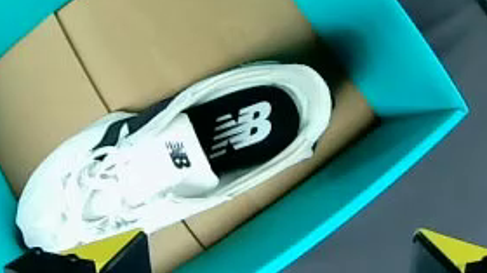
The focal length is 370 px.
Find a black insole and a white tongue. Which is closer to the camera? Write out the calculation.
Black insole: pixel (246, 126), depth ~ 29.1 cm
White tongue: pixel (169, 160), depth ~ 23.1 cm
Comparison: 23.1 < 29.1
Closer to the camera: white tongue
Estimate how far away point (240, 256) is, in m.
0.242
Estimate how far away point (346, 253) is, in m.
0.342
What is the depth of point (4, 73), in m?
0.301
